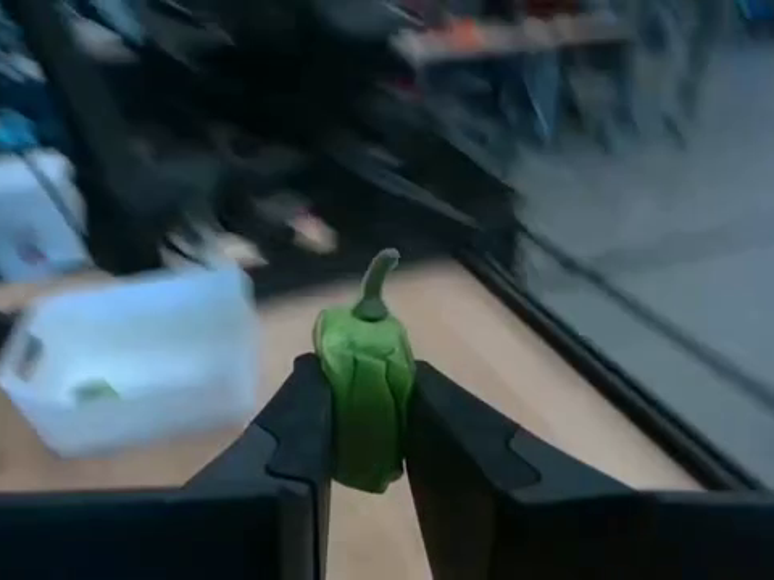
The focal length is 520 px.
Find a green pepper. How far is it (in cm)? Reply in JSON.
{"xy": [366, 392], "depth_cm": 9.4}
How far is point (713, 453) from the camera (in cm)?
34.7
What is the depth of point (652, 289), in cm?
203.1
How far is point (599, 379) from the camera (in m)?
0.431
